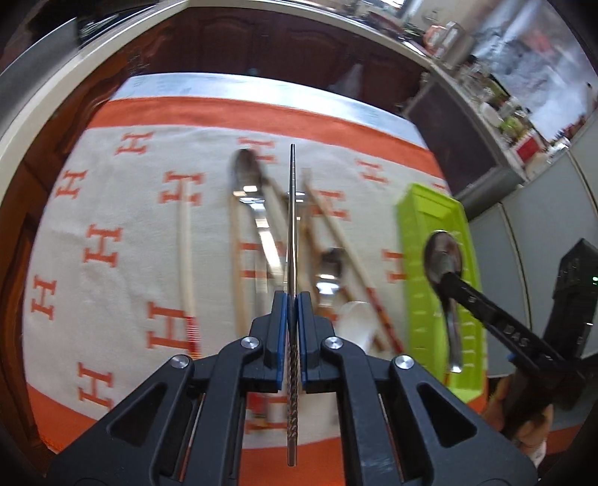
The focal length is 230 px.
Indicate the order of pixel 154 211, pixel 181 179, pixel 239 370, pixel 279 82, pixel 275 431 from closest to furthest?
pixel 239 370
pixel 275 431
pixel 154 211
pixel 181 179
pixel 279 82

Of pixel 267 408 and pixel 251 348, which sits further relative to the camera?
pixel 267 408

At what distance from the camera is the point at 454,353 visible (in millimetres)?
140

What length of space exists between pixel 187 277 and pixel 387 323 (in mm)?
217

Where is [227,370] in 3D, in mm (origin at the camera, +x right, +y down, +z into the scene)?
(-20, 42, 60)

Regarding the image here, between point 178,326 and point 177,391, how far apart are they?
0.154m

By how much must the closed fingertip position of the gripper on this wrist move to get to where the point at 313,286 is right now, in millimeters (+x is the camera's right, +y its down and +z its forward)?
(20, 16, 94)

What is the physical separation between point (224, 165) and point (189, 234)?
0.317 ft

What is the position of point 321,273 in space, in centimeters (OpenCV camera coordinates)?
(2.8, 3.8, 22.5)

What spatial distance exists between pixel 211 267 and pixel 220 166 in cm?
12.4

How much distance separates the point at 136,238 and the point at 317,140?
0.277 metres

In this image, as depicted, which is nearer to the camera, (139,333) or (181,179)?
(139,333)

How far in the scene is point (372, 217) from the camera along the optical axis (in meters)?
0.291

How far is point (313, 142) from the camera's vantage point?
0.321 meters

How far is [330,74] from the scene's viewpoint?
82.8cm

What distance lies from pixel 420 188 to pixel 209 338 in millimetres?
316

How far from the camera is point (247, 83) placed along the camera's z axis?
35.8 cm

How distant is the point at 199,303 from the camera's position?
19.2 cm

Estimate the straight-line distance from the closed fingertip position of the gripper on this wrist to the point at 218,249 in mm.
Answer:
116

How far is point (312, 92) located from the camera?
0.397 m

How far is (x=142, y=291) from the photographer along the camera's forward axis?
17.9cm

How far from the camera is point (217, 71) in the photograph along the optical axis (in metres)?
0.764

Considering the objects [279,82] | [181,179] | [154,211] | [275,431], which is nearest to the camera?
[275,431]

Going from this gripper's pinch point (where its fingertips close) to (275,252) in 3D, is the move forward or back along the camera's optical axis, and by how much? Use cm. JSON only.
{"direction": "forward", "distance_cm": 10.2}

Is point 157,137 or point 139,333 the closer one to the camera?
point 139,333

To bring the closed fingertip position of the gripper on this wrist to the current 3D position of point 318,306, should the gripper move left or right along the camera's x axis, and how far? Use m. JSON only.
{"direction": "right", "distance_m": 0.025}

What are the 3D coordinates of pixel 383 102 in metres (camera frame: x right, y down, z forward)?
(0.453, -0.665, 0.954)
